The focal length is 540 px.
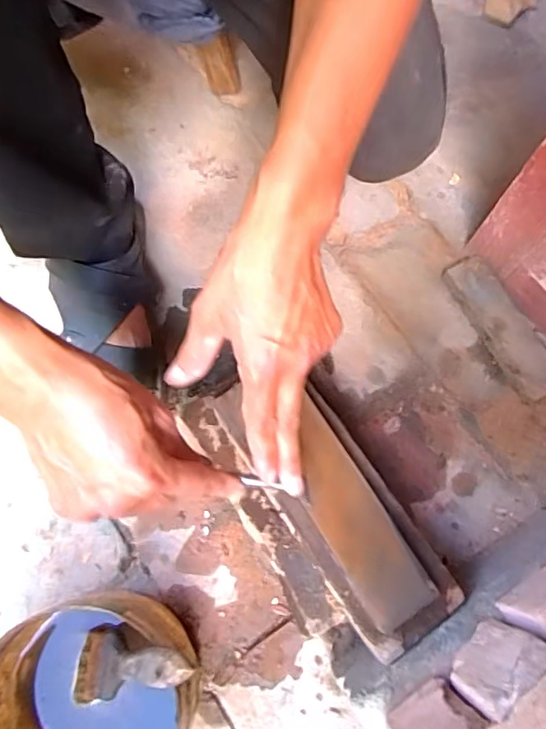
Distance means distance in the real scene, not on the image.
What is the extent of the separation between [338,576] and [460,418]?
0.234 m

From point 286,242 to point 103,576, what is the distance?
363mm

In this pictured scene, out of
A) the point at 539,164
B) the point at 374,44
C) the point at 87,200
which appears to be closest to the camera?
the point at 374,44

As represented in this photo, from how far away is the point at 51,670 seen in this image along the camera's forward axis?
0.460m

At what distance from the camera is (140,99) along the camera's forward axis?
26.87 inches

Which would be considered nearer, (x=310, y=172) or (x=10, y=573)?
(x=310, y=172)

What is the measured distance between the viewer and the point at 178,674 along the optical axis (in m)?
0.336

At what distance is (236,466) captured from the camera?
486mm

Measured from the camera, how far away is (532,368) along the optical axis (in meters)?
0.555

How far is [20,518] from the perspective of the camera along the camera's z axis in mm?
519

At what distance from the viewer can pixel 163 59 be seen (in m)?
0.697

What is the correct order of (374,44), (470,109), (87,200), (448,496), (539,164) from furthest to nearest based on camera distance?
(470,109) > (448,496) > (539,164) > (87,200) > (374,44)

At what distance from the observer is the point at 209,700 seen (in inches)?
18.80

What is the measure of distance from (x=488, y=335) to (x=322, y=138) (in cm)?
33.6

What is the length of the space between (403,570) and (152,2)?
1.656 ft

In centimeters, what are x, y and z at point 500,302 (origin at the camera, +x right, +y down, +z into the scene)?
(24.2, -6.6, 57.7)

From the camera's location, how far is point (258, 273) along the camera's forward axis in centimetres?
34.0

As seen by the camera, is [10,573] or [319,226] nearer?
[319,226]

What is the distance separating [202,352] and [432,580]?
0.237m

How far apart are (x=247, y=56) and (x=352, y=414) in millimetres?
474

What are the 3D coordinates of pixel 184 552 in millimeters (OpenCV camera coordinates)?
(-83, 177, 510)

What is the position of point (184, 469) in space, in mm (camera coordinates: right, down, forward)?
(-55, 66, 338)

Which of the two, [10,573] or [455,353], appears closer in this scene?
[10,573]
